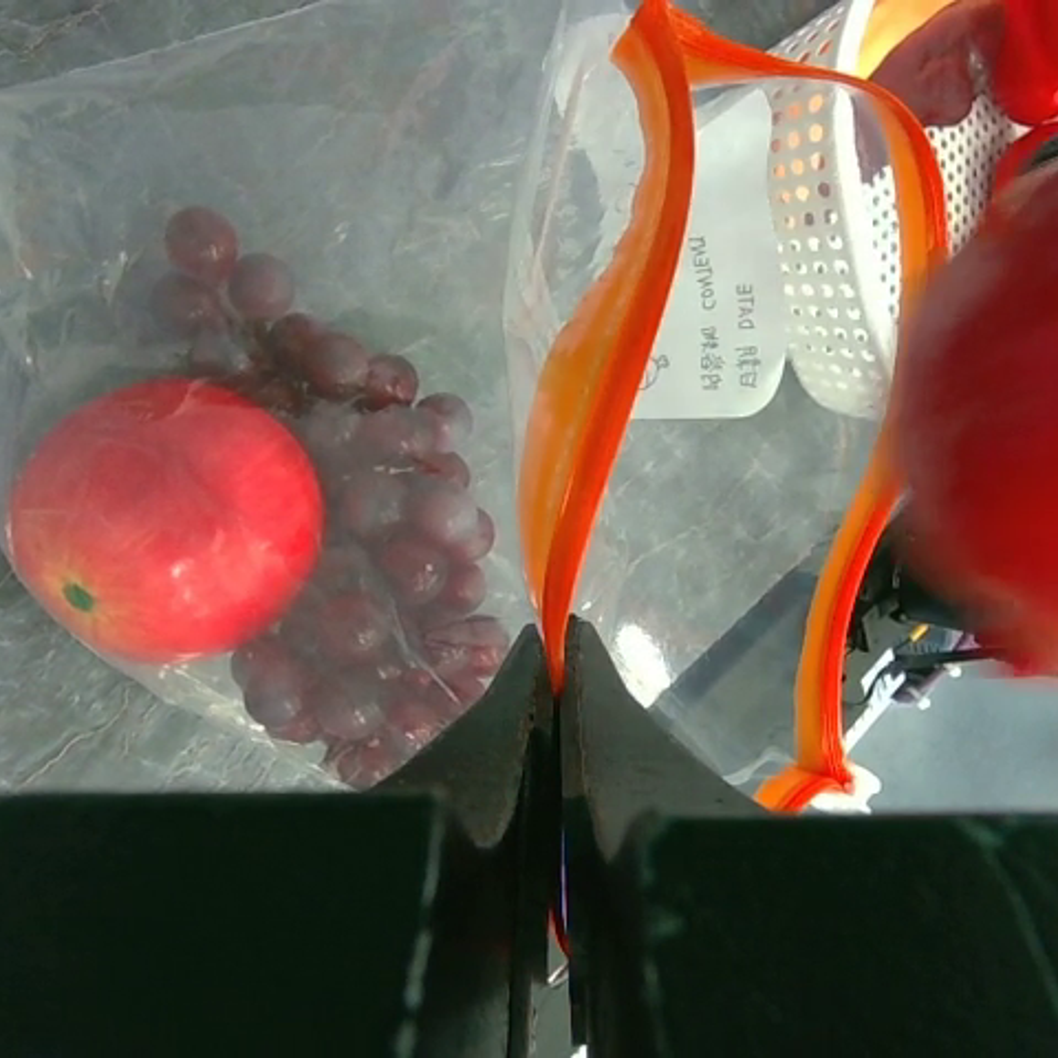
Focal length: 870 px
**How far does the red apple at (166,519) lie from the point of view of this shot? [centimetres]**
22.0cm

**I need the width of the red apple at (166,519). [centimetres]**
7.7cm

